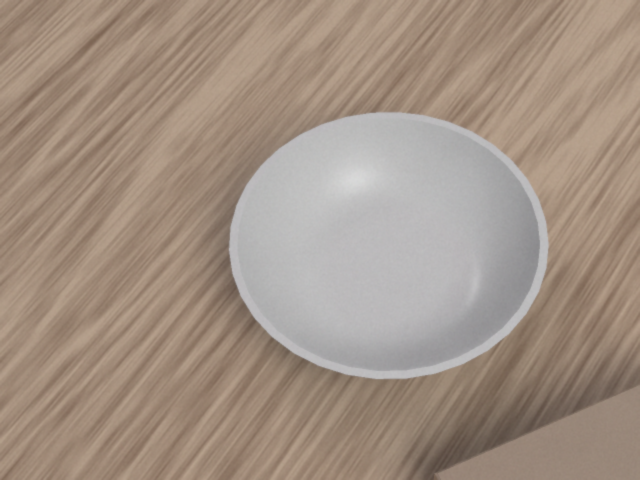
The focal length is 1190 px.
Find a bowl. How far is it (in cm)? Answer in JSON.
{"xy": [388, 245], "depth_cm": 46.2}
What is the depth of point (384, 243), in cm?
46.3
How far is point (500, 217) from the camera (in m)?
0.453
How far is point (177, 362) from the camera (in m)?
0.443
